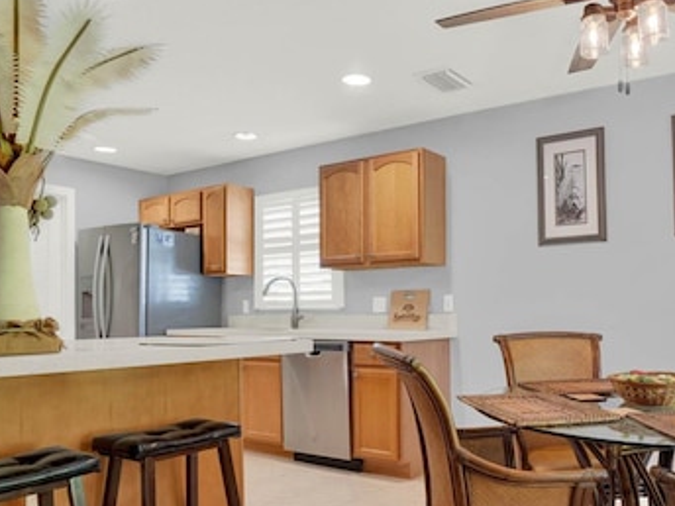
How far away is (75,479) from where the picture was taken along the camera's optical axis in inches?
73.2

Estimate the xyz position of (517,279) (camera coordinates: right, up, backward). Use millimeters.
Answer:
(1208, -175, -4052)

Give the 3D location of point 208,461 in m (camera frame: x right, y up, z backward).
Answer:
(-0.54, -0.90, -2.72)

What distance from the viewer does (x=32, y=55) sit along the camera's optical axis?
198 cm

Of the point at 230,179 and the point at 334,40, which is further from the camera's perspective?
the point at 230,179

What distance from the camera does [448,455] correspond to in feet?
5.07

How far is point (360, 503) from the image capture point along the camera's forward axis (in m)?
3.39

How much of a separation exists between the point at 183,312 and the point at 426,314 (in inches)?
88.9

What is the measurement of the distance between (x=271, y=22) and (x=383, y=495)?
2579mm

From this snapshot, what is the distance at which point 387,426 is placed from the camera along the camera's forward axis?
3911mm

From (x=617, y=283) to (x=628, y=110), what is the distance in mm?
1050

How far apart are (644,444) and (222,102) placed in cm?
362

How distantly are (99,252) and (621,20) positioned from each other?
4.58 m

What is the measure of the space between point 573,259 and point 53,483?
3089mm

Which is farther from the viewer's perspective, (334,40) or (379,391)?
(379,391)

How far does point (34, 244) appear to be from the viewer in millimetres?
5611

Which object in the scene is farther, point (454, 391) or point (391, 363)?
point (454, 391)

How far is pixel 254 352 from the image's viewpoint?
94.1 inches

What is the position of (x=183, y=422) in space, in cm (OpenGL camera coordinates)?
(-57, -65, -246)

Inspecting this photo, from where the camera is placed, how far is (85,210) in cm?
593

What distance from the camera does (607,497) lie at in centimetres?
194

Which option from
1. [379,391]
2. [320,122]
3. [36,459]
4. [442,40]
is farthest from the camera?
[320,122]

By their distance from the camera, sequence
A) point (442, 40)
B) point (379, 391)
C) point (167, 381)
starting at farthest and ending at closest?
point (379, 391) > point (442, 40) > point (167, 381)
